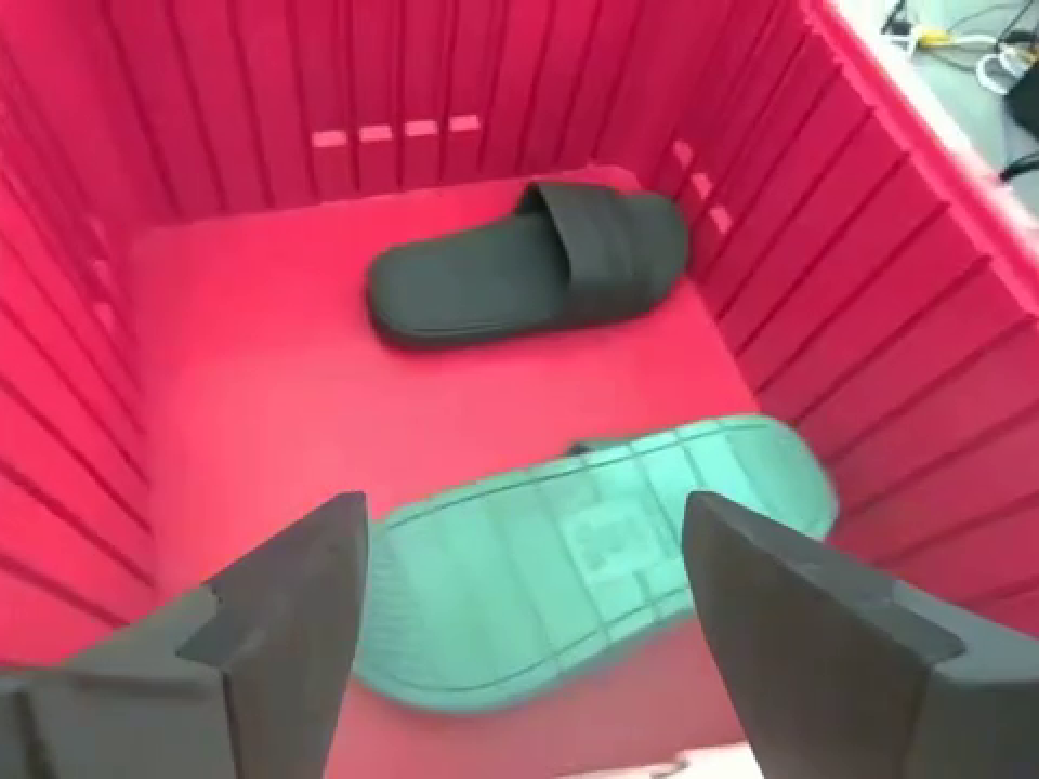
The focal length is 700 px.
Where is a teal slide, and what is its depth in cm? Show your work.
Pixel: (527, 565)
Endpoints: (554, 461), (620, 656)
Size in the image = sqrt((620 - 554)**2 + (656 - 461)**2) = 206 px
Actual size ~ 9.2 cm
Depth = focal length * actual size / size in the image = 700 * 9.2 / 206 = 31.3 cm
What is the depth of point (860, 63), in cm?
34.8
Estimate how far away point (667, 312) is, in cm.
50.5
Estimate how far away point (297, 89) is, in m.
0.43
